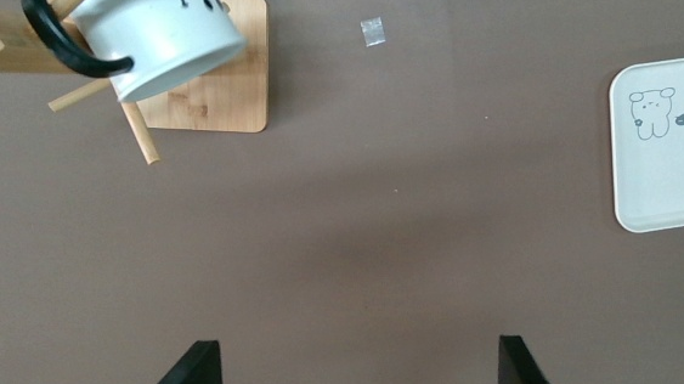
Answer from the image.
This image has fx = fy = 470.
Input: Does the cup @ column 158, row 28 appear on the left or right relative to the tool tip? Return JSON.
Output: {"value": "left"}
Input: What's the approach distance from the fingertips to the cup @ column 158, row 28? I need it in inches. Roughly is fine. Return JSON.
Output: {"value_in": 5}
